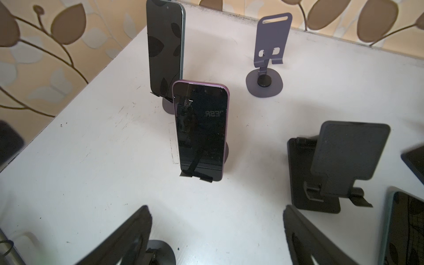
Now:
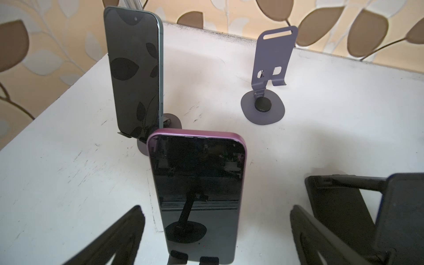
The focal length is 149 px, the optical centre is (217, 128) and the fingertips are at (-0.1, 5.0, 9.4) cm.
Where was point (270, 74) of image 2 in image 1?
[270, 54]
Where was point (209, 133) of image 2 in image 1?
[207, 84]
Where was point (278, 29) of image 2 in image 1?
[276, 15]
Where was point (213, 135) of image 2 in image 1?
[210, 84]
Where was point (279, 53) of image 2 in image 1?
[277, 35]
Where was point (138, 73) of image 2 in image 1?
[163, 51]
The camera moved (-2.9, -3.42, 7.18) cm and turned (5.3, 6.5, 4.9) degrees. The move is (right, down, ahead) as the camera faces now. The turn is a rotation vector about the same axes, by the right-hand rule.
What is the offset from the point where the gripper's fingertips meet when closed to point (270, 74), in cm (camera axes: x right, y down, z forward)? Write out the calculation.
Match in image 1: (270, 54)
Lens distortion: small
With the camera's turn undone = (270, 54) rotated by (-5.3, -6.5, -4.9) degrees = (245, 69)
Parallax in x = 245 - 270 = -25 px
Pixels from centre = 245 - 217 = 28 px
Depth = (focal length * move right - pixels from centre * move ahead) / parallax = (149 * (-2.9) - 28 * 7.18) / (-25) = (-432.1 - 201.04) / (-25) = -633.14 / (-25) = 25.3 cm
Right of the camera ≈ 9.0 cm
Down from the camera ≈ -8.5 cm
From the fingertips = (right, down, depth) - fingertips = (9.0, -8.5, 25.3) - (-0.1, 5.0, 9.4) = (9.1, -13.5, 15.9) cm
Between the fingers? no
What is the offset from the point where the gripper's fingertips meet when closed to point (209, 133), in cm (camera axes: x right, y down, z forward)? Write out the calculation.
Match in image 1: (207, 84)
Lens distortion: small, but non-square pixels can throw off triangulation
Depth by eye ≈ 10.2 cm
Right of the camera = (x - centre x) * depth / focal length = (209 - 217) * 10.2 / 149 = -0.5 cm
Down from the camera = (y - centre y) * depth / focal length = (133 - 128) * 10.2 / 149 = 0.3 cm
From the fingertips = (right, down, depth) - fingertips = (-0.5, 0.3, 10.2) - (-0.1, 5.0, 9.4) = (-0.4, -4.7, 0.8) cm
Between the fingers? no
